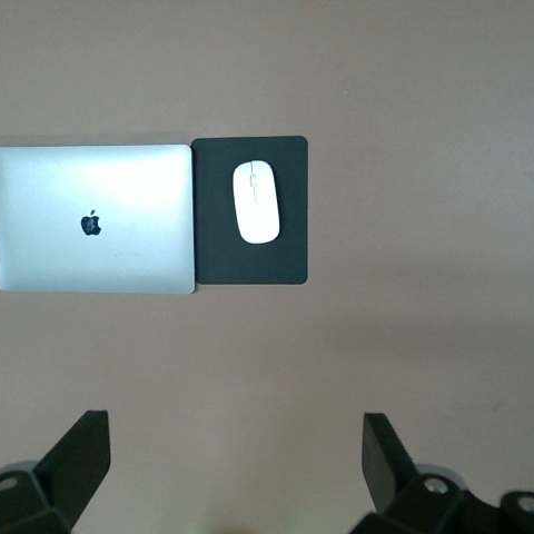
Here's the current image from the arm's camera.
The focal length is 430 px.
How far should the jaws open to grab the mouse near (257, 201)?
57 mm
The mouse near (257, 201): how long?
111 mm
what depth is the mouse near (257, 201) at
592 mm
